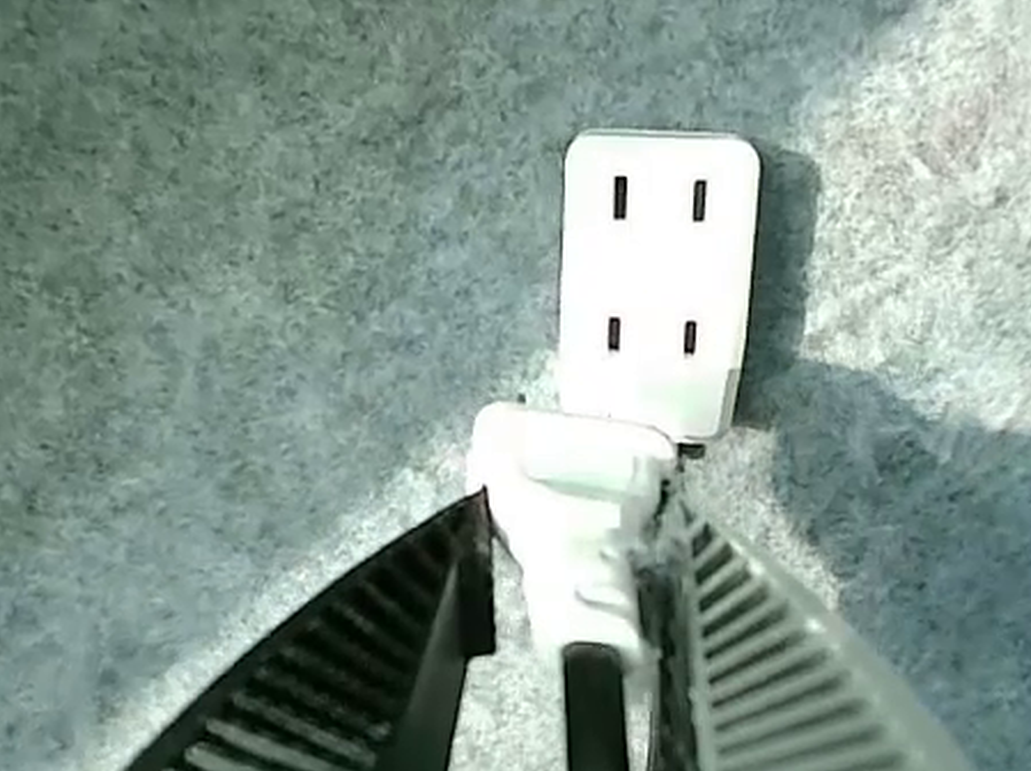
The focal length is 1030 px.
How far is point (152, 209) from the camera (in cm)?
18.8
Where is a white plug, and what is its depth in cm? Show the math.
Pixel: (660, 203)
Edge pixels: (560, 281), (750, 290)
Span in the image = √((750 - 560)² + (290 - 281)²) = 190 px
Actual span ≈ 3.0 cm
Depth = focal length × actual span / span in the image = 1030 × 3.0 / 190 = 16.3 cm
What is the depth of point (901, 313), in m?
0.180
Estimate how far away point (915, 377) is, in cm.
18.2
